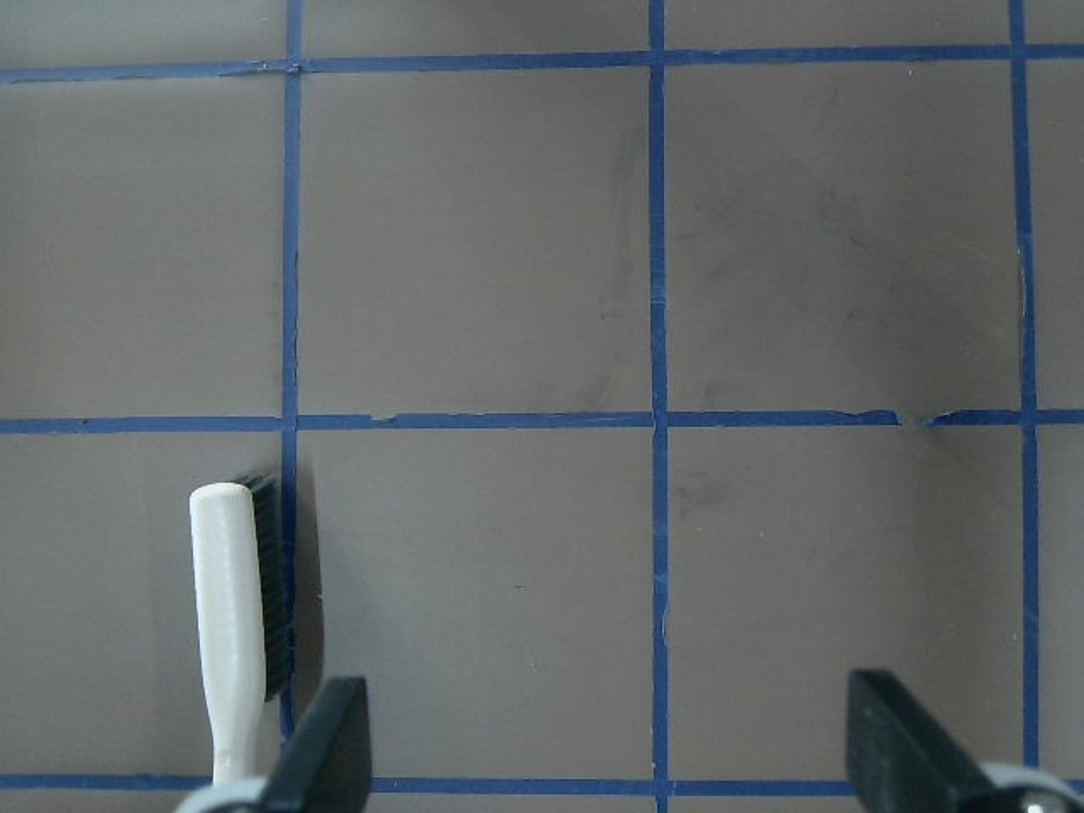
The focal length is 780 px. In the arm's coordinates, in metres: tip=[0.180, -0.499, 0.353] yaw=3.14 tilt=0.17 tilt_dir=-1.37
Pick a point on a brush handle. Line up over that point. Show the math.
Brush handle: pixel (221, 507)
Going straight down, the gripper lands at: (586, 537)
Gap right in the image: about -0.215 m
Gap up in the image: about 0.027 m
Image right, in the arm's axes = (cos(yaw), sin(yaw)) = (cos(3.14), sin(3.14)) = (-1.000, 0.002)
Image up, in the arm's axes = (-sin(yaw), cos(yaw)) = (-0.002, -1.000)
Move = gap right * image right + gap up * image up = -0.215 * (-1.000, 0.002) + 0.027 * (-0.002, -1.000) = (0.215, -0.027) m
Target = tip + move = (0.180, -0.499) + (0.215, -0.027) = (0.395, -0.526) m
Length of the move = sqrt(0.215^2 + (-0.027)^2) = 0.217 m
Lined up already (within 0.02 m)? 0.217 >= 0.02, so no
